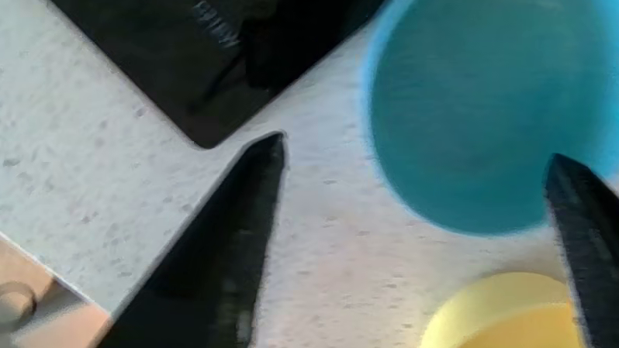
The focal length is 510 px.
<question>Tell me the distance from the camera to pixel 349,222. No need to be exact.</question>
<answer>10 in</answer>
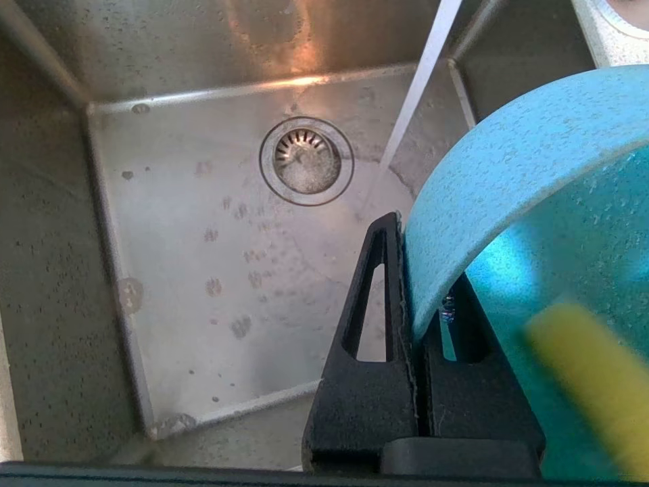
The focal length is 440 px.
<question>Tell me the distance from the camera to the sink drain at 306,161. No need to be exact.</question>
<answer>21 in</answer>
